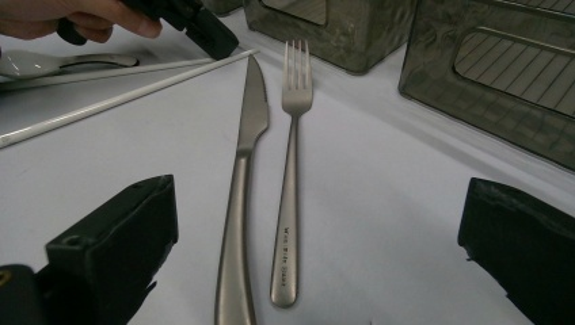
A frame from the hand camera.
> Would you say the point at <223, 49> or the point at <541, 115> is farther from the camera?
The point at <223, 49>
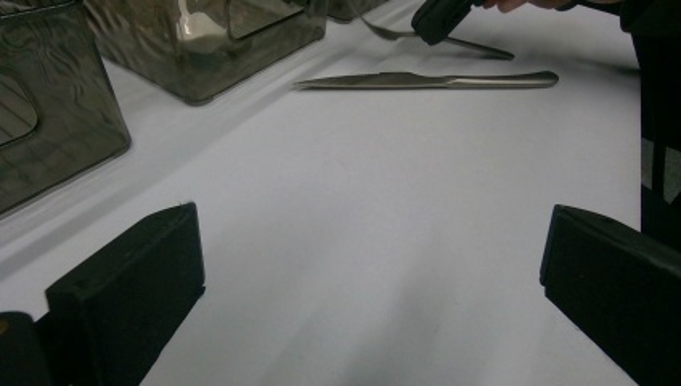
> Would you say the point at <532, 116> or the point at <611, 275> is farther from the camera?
The point at <532, 116>
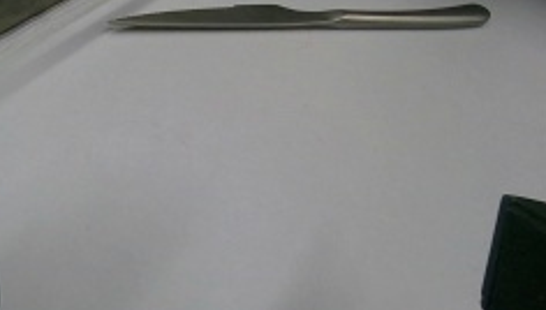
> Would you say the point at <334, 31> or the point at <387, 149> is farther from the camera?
The point at <334, 31>
